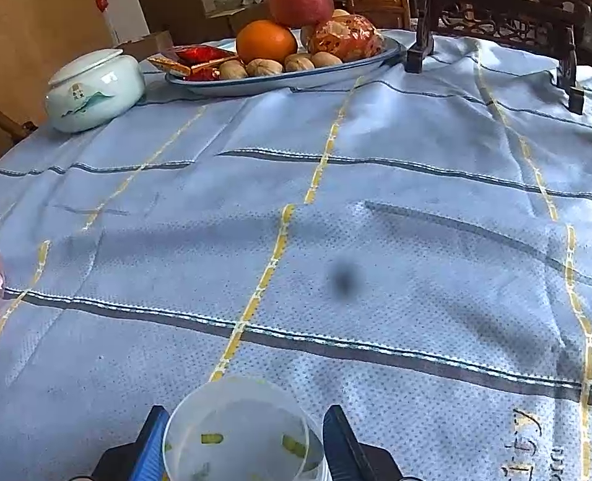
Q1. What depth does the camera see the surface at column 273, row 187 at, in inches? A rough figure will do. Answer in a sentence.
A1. The camera is separated from the surface at column 273, row 187 by 10 in.

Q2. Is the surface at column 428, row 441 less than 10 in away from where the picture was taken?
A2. yes

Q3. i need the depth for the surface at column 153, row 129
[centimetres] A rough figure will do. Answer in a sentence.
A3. In camera coordinates, the surface at column 153, row 129 has a depth of 37 cm.

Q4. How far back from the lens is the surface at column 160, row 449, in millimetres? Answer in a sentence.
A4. The depth of the surface at column 160, row 449 is 90 mm.

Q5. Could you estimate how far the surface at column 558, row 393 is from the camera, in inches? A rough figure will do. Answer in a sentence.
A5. The estimated depth of the surface at column 558, row 393 from the camera is 5 in.

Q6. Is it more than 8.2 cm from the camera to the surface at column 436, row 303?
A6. yes

